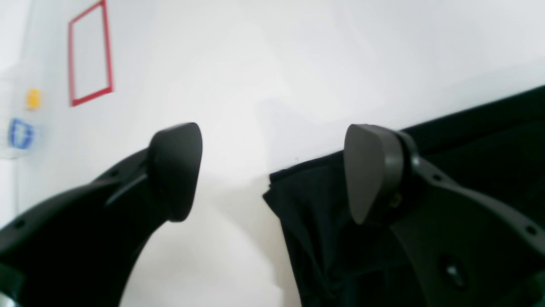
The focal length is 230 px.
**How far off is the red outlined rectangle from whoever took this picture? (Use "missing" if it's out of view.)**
38.2 cm

